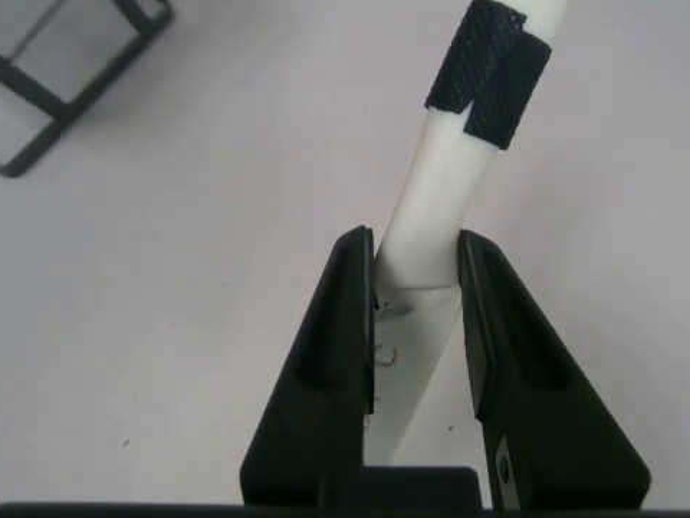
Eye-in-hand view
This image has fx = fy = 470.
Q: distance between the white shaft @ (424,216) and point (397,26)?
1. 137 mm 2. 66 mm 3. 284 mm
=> 3.
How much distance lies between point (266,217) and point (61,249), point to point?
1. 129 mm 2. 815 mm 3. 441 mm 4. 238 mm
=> 1.
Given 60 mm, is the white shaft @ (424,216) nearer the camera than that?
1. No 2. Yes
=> 1.
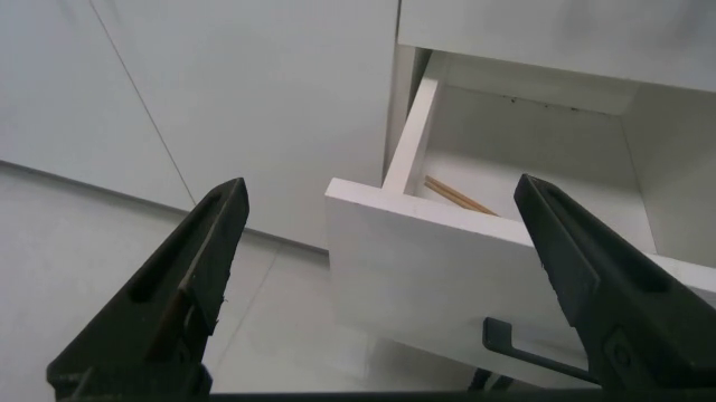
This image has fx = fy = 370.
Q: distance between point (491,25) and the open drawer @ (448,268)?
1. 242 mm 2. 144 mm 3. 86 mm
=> 1.
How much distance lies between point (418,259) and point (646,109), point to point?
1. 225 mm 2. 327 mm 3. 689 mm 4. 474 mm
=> 4.
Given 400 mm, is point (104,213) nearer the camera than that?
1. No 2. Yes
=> 1.
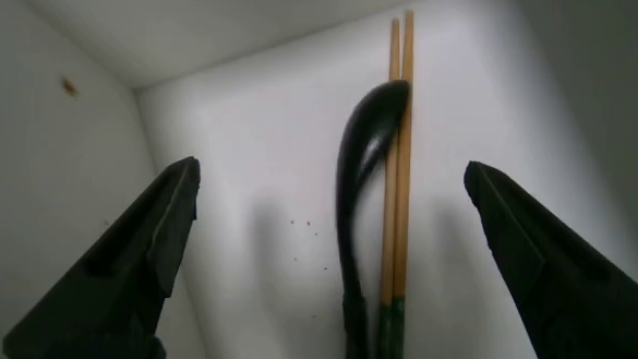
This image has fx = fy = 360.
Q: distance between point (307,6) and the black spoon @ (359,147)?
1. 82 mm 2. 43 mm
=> 1.
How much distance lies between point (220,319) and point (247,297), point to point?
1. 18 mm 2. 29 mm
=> 1.
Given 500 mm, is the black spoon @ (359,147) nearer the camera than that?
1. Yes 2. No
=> 1.
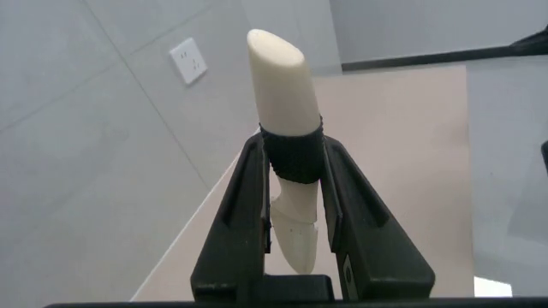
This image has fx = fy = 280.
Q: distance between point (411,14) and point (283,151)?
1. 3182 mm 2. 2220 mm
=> 2.
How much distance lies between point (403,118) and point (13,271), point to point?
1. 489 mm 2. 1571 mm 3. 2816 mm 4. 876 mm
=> 4.
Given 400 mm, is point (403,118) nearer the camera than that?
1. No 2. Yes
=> 1.
